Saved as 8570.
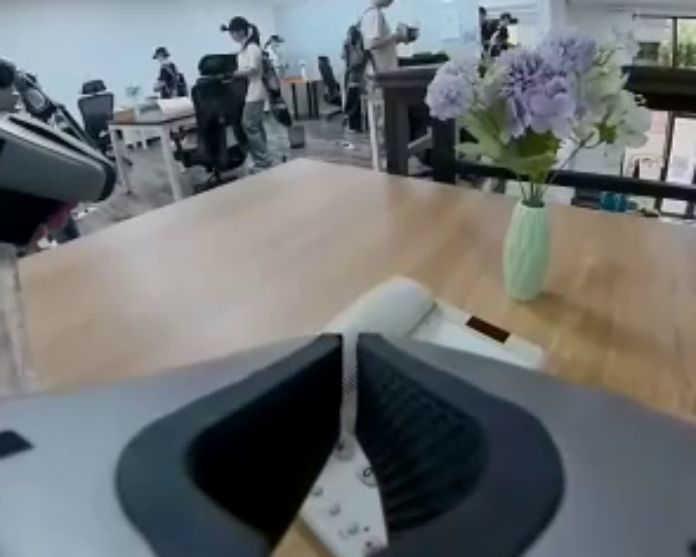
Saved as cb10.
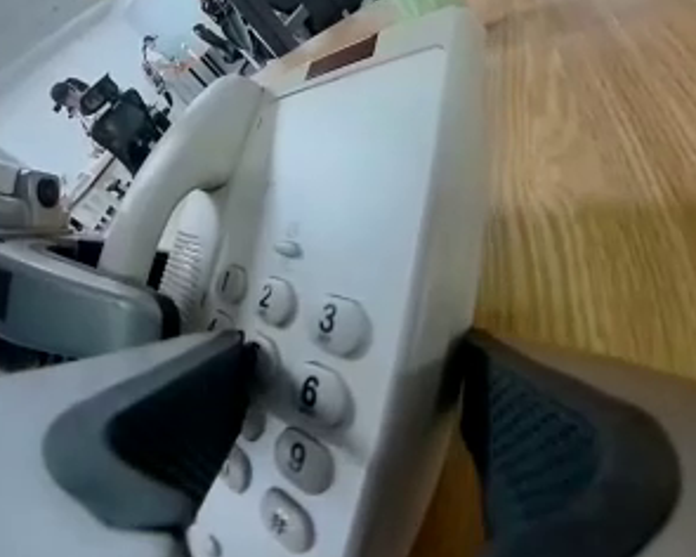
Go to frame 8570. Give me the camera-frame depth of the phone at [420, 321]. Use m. 0.33
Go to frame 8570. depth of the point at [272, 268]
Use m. 0.56
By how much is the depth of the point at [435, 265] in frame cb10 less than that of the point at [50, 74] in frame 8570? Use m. 3.37
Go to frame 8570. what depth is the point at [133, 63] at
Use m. 4.13
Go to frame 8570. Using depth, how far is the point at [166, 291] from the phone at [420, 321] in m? 0.38
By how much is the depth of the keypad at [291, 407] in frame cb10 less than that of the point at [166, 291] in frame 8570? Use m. 0.42
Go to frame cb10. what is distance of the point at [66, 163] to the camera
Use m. 4.12
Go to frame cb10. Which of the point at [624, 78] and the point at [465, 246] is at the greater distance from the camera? point at [624, 78]
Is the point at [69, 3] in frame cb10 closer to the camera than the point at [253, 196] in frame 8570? no
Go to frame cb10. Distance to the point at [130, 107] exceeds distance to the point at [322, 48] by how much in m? 1.46
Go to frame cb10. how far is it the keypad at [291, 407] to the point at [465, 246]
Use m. 0.06
